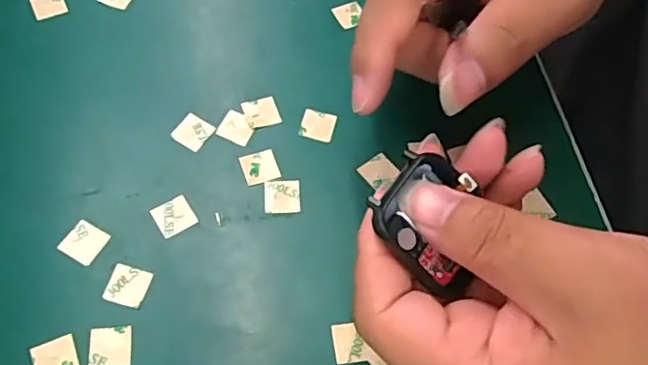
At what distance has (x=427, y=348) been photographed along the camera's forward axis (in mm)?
174

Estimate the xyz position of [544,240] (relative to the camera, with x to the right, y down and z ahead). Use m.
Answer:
(0.064, 0.017, 0.168)

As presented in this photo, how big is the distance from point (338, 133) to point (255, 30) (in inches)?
2.86

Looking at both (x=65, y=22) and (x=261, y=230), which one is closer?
(x=261, y=230)

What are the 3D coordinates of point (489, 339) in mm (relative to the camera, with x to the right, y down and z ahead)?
(49, 47, 171)

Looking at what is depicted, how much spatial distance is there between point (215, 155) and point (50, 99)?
0.083m

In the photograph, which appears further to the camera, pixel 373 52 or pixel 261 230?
pixel 261 230

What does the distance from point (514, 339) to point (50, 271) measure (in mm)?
177

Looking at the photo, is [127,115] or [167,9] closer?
[127,115]

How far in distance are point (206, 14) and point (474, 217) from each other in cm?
18.6

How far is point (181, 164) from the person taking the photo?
0.256 m

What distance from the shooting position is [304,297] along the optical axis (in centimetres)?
23.3

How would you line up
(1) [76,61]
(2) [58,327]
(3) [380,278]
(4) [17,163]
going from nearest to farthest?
(3) [380,278], (2) [58,327], (4) [17,163], (1) [76,61]

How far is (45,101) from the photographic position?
267 millimetres

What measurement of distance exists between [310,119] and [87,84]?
0.108m

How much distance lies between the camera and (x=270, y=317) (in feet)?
0.752

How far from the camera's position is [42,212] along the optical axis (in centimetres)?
24.1

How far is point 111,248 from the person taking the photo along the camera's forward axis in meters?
0.236

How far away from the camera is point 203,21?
0.970 ft

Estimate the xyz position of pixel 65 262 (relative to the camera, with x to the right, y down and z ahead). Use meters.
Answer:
(-0.104, 0.032, 0.231)

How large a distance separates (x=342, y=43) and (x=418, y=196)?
12.8 cm

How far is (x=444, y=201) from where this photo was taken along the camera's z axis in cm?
18.9

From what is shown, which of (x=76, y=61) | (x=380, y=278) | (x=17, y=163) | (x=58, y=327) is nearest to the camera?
(x=380, y=278)
